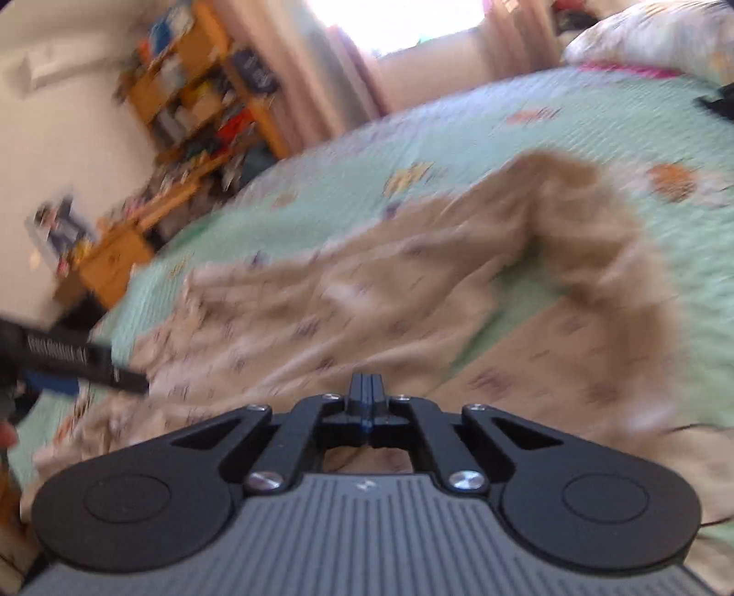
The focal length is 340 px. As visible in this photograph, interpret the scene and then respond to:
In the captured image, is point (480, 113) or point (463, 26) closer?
point (480, 113)

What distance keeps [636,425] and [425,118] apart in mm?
1130

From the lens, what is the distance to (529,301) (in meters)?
0.184

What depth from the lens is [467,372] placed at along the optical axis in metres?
0.165

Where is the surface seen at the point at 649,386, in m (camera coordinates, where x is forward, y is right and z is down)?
(0.105, 0.120, 0.037)

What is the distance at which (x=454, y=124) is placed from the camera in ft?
2.363

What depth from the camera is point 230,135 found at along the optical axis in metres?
2.079

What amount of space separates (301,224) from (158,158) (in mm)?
2548

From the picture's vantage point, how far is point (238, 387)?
0.741 ft

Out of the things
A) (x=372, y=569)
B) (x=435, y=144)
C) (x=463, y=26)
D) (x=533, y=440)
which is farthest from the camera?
(x=463, y=26)

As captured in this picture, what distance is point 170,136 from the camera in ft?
6.989

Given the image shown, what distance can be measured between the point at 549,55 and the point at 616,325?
2370 millimetres

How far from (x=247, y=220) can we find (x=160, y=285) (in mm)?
262

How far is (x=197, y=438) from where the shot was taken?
7.0 centimetres

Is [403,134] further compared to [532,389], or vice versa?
[403,134]

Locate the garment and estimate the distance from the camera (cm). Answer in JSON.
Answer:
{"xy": [367, 312], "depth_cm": 21.7}

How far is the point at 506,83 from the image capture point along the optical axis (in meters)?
1.164

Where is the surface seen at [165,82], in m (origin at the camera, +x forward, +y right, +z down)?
(1.845, -1.511, -1.630)
